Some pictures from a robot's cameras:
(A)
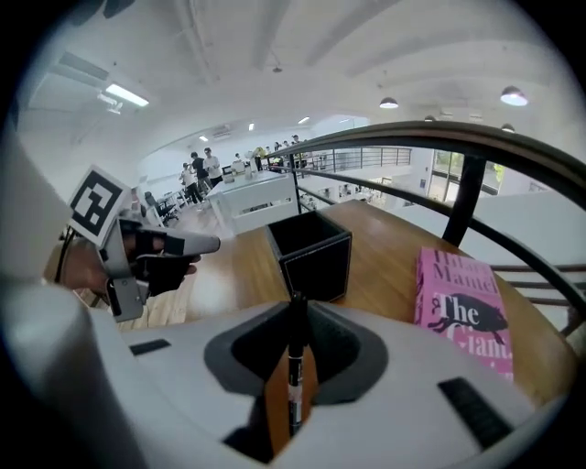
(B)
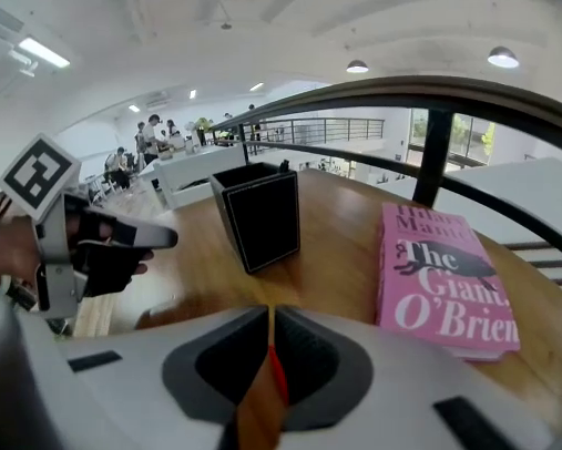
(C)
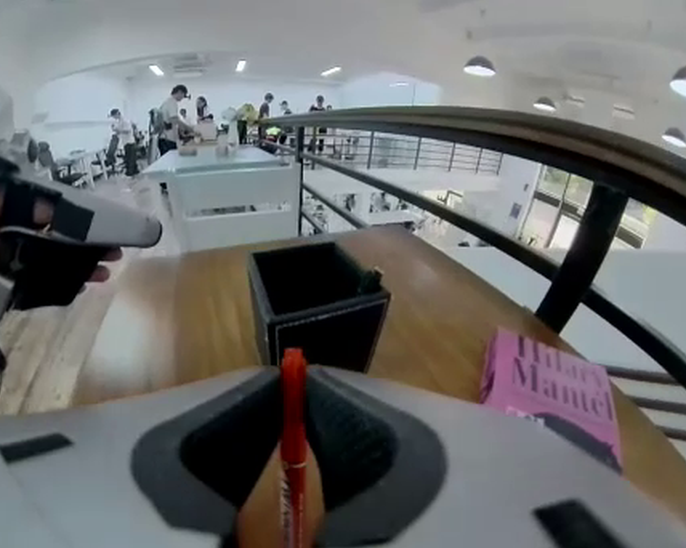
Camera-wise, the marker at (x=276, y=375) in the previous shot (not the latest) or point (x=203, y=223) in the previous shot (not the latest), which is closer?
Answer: The marker at (x=276, y=375) in the previous shot (not the latest).
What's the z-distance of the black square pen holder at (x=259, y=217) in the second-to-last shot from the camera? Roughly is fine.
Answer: About 18 cm.
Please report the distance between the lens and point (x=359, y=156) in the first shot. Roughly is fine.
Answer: About 418 cm.
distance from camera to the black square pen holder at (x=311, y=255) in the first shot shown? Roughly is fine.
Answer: About 14 cm.
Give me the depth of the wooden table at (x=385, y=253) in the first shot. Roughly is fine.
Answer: About 27 cm.
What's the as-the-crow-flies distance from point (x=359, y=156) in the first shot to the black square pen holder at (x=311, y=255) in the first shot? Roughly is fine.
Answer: About 529 cm.
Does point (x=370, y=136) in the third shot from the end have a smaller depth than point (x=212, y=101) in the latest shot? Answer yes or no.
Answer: Yes.
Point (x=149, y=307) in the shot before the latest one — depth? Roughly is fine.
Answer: About 17 cm.
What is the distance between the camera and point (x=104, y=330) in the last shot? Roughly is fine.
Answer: About 21 cm.
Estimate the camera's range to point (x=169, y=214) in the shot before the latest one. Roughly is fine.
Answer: About 39 cm.
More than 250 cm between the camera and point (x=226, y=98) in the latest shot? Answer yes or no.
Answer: Yes.
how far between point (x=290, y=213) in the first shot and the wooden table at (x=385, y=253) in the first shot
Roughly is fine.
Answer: About 53 cm.
